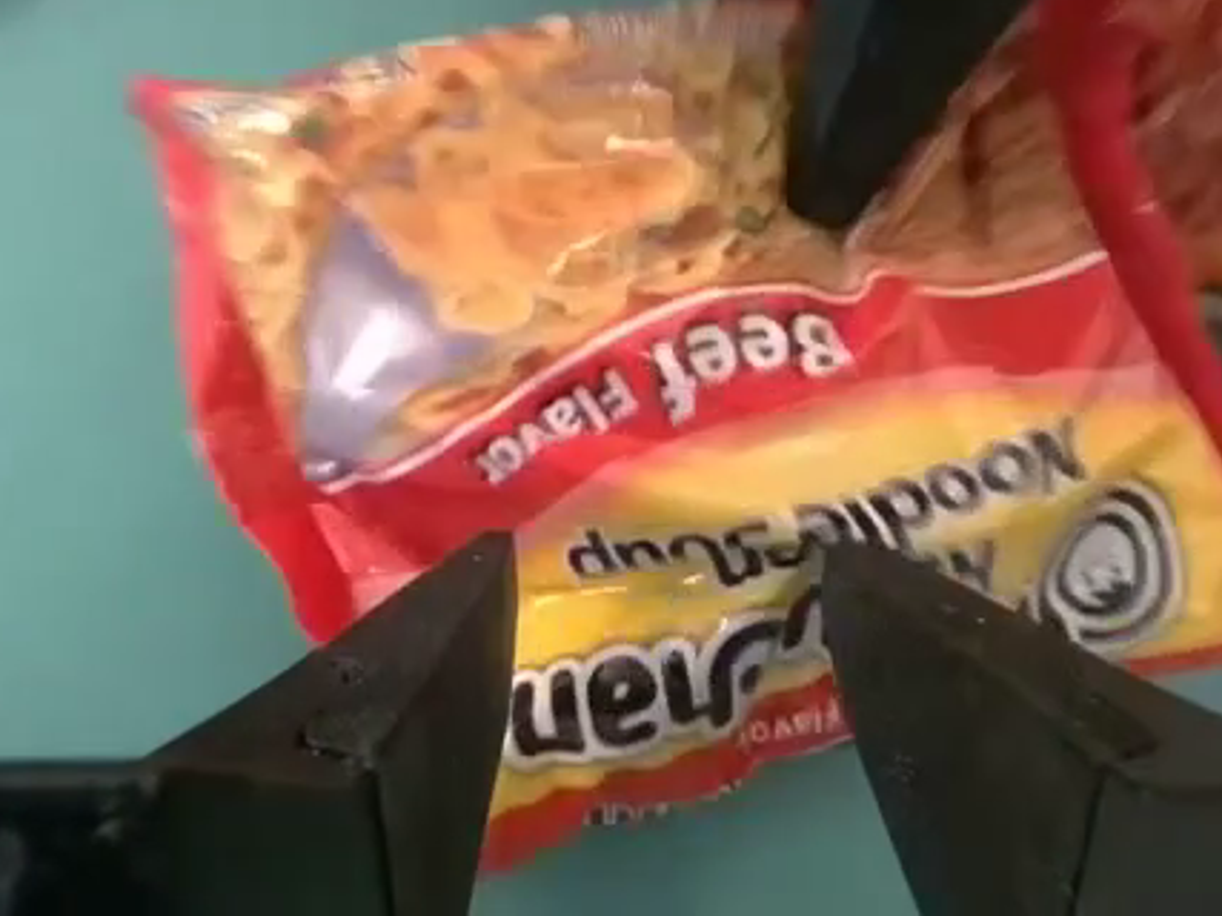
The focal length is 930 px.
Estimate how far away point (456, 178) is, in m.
0.11
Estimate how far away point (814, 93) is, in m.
0.11
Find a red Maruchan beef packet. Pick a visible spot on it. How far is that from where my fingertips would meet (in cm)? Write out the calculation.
Where the fingertips would meet: at (674, 573), depth ≈ 11.0 cm
Red Maruchan beef packet: at (533, 339), depth ≈ 11.2 cm
Ahead = object depth - fingertip depth = 11.2 - 11.0 = 0.2 cm
Right of the fingertips ≈ -1.7 cm
Down from the fingertips ≈ -2.8 cm
Distance = √(ahead² + right² + down²) = √(0.2² + (-1.7)² + (-2.8)²) = 3.3 cm
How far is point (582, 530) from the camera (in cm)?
10.9
